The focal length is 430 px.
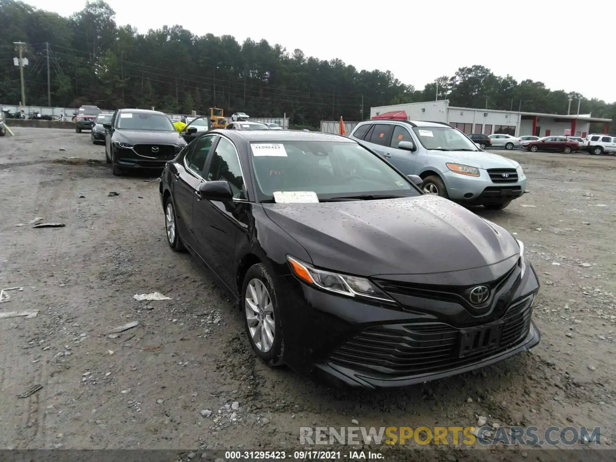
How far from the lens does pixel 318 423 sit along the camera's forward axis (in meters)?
2.52

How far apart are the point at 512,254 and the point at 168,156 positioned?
31.5 feet

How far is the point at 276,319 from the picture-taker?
272 cm

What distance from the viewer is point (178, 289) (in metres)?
4.36

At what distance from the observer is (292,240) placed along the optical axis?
8.90 ft

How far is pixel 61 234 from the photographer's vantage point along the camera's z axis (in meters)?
6.09

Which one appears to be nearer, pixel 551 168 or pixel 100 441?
pixel 100 441

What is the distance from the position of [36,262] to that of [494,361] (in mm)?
4855

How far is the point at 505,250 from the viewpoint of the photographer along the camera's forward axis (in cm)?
284

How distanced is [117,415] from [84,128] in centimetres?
2981

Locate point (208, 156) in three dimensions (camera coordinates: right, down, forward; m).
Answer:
(-1.00, -0.76, 4.38)

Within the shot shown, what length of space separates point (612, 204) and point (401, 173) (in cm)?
812

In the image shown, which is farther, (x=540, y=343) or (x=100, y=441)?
(x=540, y=343)

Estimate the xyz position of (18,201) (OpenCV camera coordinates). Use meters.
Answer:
(-5.31, -0.54, 7.95)

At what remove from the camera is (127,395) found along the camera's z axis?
2732 mm

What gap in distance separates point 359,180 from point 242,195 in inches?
42.5

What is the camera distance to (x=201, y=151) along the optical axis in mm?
4734

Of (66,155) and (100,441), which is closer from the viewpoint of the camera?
(100,441)

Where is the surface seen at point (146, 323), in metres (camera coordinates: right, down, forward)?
(-1.36, 0.78, 3.66)

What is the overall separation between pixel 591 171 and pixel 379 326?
19249 mm

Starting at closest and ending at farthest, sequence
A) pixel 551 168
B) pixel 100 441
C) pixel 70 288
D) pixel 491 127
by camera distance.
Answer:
1. pixel 100 441
2. pixel 70 288
3. pixel 551 168
4. pixel 491 127

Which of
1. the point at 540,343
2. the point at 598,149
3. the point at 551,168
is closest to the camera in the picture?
the point at 540,343

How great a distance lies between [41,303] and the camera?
3.93 m
